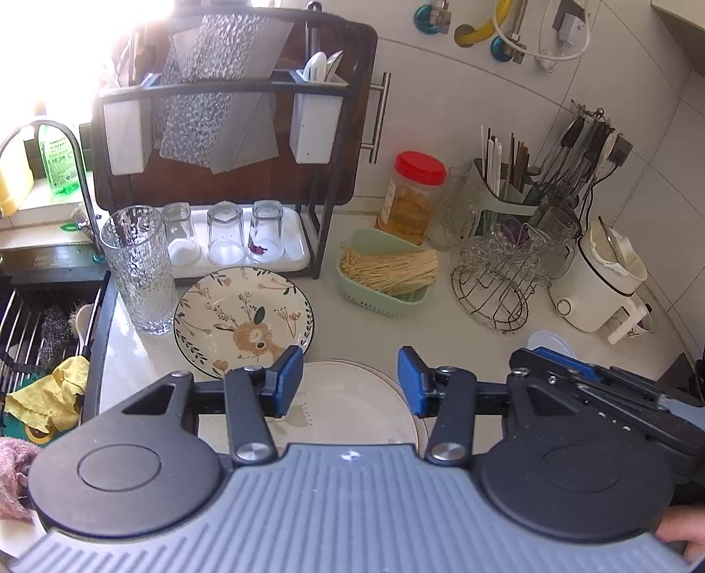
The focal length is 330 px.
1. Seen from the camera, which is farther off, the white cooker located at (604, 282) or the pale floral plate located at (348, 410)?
I think the white cooker.
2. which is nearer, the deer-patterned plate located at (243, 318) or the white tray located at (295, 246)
That's the deer-patterned plate.
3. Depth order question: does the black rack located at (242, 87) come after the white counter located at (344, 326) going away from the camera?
nope
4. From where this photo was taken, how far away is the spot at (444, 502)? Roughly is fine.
Approximately 45 millimeters.
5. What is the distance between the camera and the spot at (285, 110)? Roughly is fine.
The camera is 367 millimeters from the spot at (285, 110).
